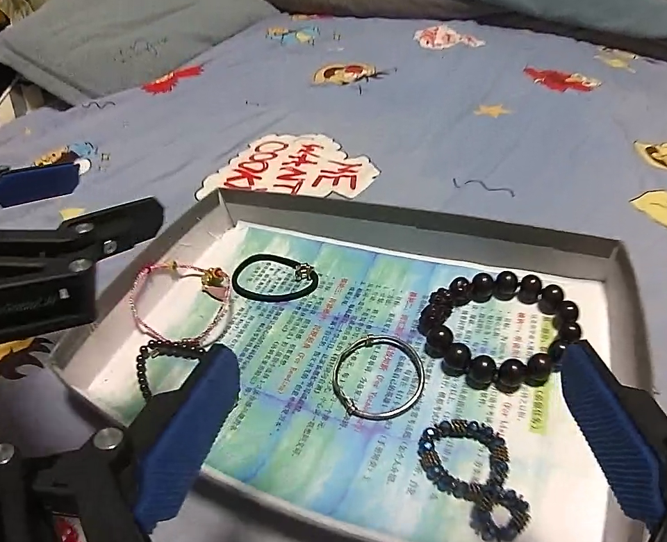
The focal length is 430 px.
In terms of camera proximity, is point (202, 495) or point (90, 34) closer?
point (202, 495)

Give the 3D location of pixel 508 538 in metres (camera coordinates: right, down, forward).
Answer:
(0.065, 0.111, 0.138)

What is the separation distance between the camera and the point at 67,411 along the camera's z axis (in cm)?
21.1

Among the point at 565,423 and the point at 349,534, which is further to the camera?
the point at 565,423

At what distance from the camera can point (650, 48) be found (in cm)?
69.0

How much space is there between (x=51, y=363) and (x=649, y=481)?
0.259 m

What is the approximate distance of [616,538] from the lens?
118mm

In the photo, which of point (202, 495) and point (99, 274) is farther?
point (99, 274)

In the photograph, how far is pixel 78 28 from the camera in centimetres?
64.1

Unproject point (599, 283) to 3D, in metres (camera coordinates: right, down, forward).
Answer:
(0.164, 0.011, 0.230)

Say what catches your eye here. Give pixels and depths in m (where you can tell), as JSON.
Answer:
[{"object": "black hair tie", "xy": [274, 279]}, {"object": "silver ring bangle", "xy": [378, 377]}, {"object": "small dark bead bracelet", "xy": [158, 366]}, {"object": "grey tray", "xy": [421, 226], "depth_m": 0.266}, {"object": "blue cartoon-print cover", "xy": [540, 140], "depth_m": 0.398}, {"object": "pink cord bracelet", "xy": [178, 306]}]

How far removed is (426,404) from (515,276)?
3.76 inches

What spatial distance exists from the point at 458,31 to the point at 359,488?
2.932 feet

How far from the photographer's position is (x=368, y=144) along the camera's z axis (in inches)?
16.42

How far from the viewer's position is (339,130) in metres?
0.450

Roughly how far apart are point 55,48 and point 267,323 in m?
0.764

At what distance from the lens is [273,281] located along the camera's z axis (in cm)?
28.1

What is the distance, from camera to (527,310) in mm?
230
